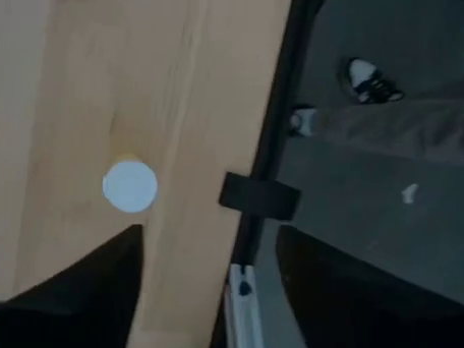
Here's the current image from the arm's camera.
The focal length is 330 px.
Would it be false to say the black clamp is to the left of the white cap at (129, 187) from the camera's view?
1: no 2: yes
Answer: 2
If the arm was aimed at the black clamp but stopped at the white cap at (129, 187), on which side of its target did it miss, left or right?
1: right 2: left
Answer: 2
